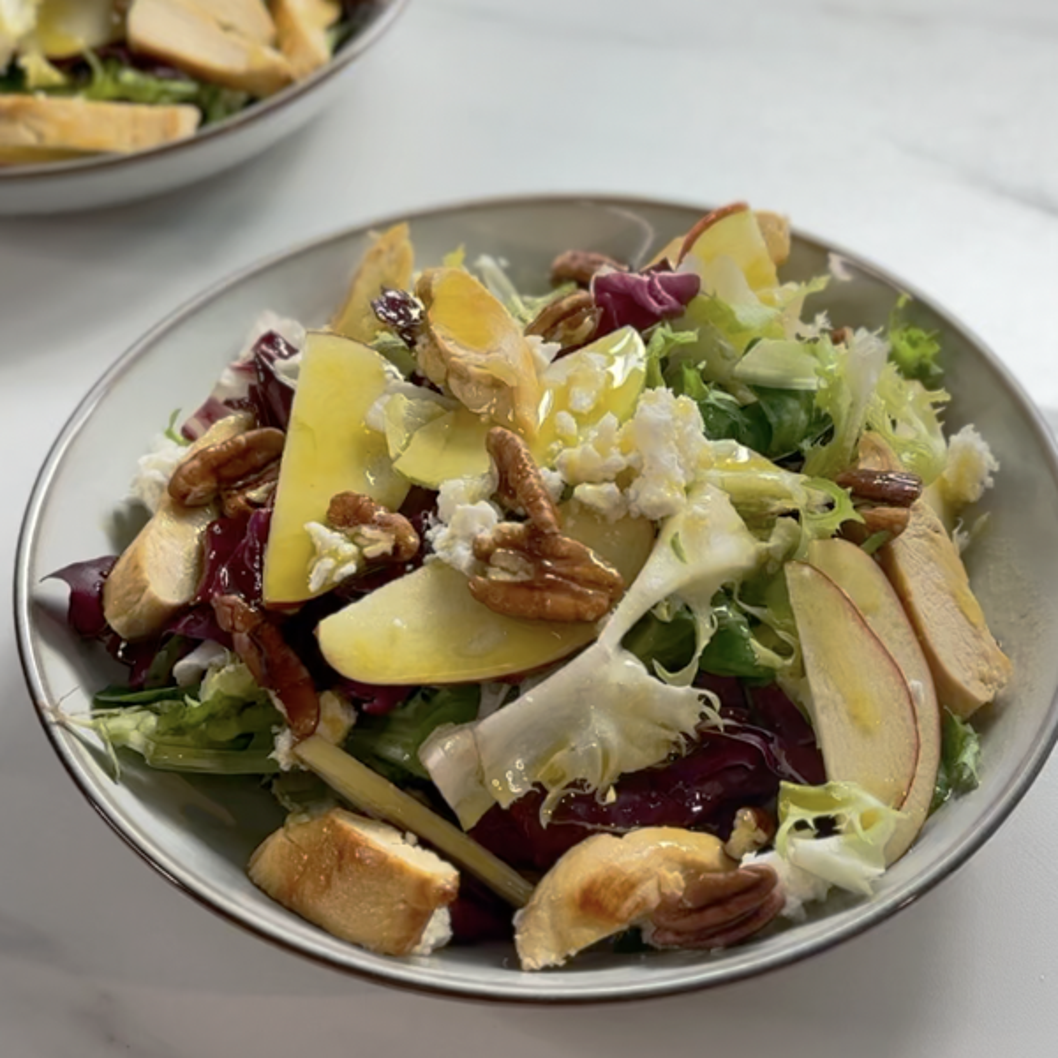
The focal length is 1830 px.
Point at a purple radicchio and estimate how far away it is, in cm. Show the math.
Location: (672, 787)
Edges: (485, 847), (813, 737)
Apparent size = √((813 − 485)² + (847 − 737)²) = 346 px
True size ≈ 6.7 cm
Distance = focal length × true size / apparent size = 1830 × 6.7 / 346 = 35.4 cm
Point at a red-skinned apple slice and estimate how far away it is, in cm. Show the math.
Location: (903, 653)
Edges: (850, 543), (924, 822)
Apparent size = √((924 − 850)² + (822 − 543)²) = 289 px
True size ≈ 5.7 cm
Distance = focal length × true size / apparent size = 1830 × 5.7 / 289 = 36.1 cm
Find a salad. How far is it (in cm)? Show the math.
Location: (563, 598)
Edges: (69, 619), (965, 577)
Apparent size = √((965 − 69)² + (619 − 577)²) = 897 px
True size ≈ 17.5 cm
Distance = focal length × true size / apparent size = 1830 × 17.5 / 897 = 35.7 cm
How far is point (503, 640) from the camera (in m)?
0.348
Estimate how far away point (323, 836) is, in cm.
33.9
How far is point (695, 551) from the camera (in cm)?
34.9
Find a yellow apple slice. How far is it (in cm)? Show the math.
Location: (461, 625)
Edges: (330, 663), (644, 561)
Apparent size = √((644 − 330)² + (663 − 561)²) = 330 px
True size ≈ 6.3 cm
Distance = focal length × true size / apparent size = 1830 × 6.3 / 330 = 34.9 cm
